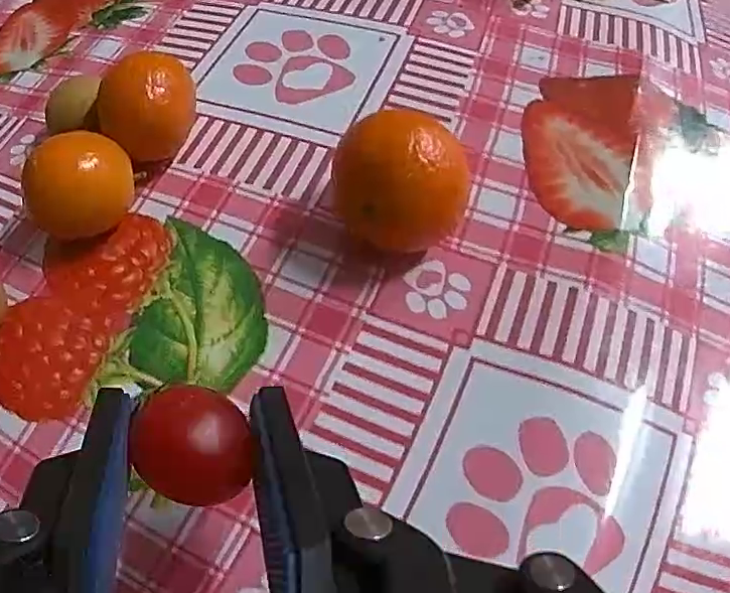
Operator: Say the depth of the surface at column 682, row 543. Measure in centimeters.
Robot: Roughly 13.9 cm from the viewpoint.
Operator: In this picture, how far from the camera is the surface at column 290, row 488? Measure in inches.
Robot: Depth: 3.6 in.
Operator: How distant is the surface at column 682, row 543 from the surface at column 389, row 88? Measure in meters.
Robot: Straight line: 0.176 m.
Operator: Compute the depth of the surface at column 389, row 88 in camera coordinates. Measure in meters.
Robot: I'd estimate 0.217 m.
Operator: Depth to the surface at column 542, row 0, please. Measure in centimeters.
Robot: Estimated at 24.8 cm.
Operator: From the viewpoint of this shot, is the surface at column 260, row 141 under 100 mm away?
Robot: no
